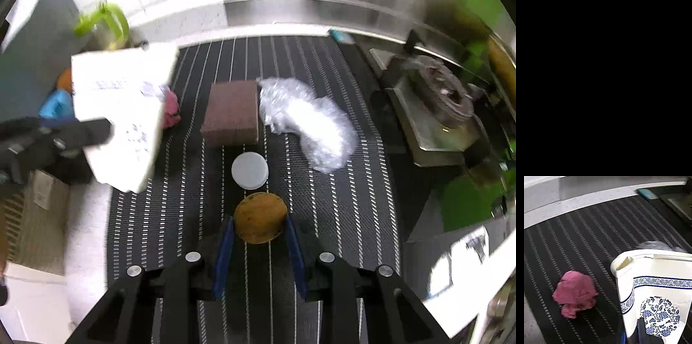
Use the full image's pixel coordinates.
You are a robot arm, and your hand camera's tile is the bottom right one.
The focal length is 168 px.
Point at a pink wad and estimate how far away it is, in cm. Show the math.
Position in the image: (575, 296)
Edges: (563, 274), (585, 310)
Size in the image = √((585 - 563)² + (310 - 274)²) = 42 px
Actual size ≈ 5.0 cm
Depth = focal length × actual size / size in the image = 168 × 5.0 / 42 = 20.0 cm
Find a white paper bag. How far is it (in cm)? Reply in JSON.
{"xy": [656, 294], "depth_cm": 13.3}
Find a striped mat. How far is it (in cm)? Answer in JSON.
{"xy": [575, 239], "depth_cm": 26.1}
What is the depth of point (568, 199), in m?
0.307
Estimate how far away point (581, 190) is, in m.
0.311
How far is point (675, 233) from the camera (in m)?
0.329
